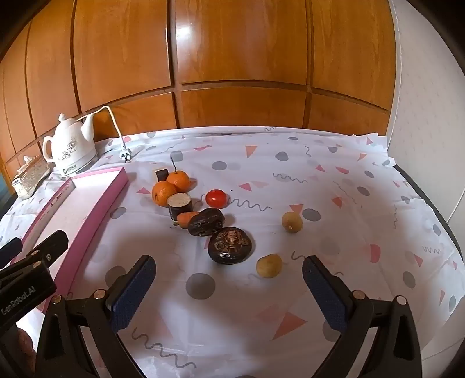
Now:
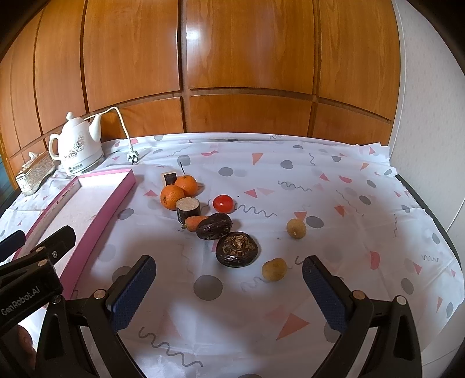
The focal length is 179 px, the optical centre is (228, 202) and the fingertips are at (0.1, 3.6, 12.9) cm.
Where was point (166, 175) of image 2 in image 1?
[158, 171]
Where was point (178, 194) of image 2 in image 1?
[169, 190]
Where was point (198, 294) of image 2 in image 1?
[190, 293]
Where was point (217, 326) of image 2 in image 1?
[210, 326]
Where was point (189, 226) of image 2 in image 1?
[181, 222]
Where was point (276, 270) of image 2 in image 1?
[271, 267]
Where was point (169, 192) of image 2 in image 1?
[160, 189]
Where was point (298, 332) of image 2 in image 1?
[294, 331]
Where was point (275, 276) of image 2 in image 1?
[269, 273]
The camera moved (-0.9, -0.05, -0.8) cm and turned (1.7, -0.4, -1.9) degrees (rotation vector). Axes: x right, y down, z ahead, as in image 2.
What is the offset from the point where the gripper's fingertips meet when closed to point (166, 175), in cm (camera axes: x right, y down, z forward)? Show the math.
Same point in image 1: (158, 171)
Lens distortion: small
Without the rotation = (158, 171) rotated by (-1.7, 0.4, 1.9) degrees = (161, 174)
Parallax in x = 161 - 166 = -5 px, too small to triangulate
Depth ≈ 30.2 cm
Right of the camera ≈ -11.0 cm
Down from the camera ≈ -4.9 cm
From the fingertips = (right, down, depth) - fingertips = (-11.0, -4.9, 30.2) - (0.1, 3.6, 12.9) = (-11.1, -8.5, 17.3) cm
Between the fingers? no
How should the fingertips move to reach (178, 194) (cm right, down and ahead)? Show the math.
Same point in image 1: (169, 190)
Lens distortion: small
Without the rotation = (169, 190) rotated by (-1.7, 0.4, 1.9) degrees = (171, 193)
Parallax in x = 171 - 178 = -7 px, too small to triangulate
Depth ≈ 26.2 cm
Right of the camera ≈ -7.5 cm
Down from the camera ≈ -1.2 cm
From the fingertips = (right, down, depth) - fingertips = (-7.5, -1.2, 26.2) - (0.1, 3.6, 12.9) = (-7.6, -4.8, 13.3) cm
Between the fingers? no
